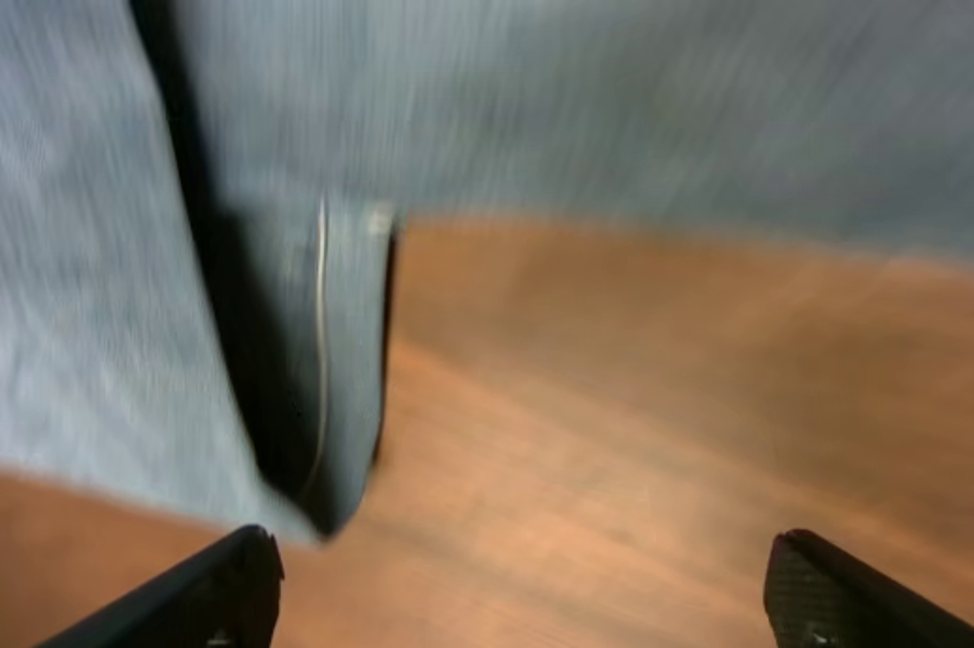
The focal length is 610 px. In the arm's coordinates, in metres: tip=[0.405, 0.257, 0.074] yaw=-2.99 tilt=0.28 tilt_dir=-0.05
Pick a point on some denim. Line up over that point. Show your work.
Denim: at (876, 125)
Spot straight below the gripper: (604, 360)
Offset right in the image: about 0.055 m
Offset up in the image: about 0.062 m
Image right, in the arm's axes = (cos(yaw), sin(yaw)) = (cos(-2.99), sin(-2.99)) = (-0.989, -0.151)
Image up, in the arm's axes = (-sin(yaw), cos(yaw)) = (0.151, -0.989)
Move = offset right * image right + offset up * image up = 0.055 * (-0.989, -0.151) + 0.062 * (0.151, -0.989) = (-0.045, -0.070) m
New position = tip + move = (0.405, 0.257) + (-0.045, -0.070) = (0.360, 0.187) m
Length of the move = sqrt((-0.045)^2 + (-0.070)^2) = 0.083 m
Lined up before moving (within 0.02 m)? 0.083 >= 0.02, so no
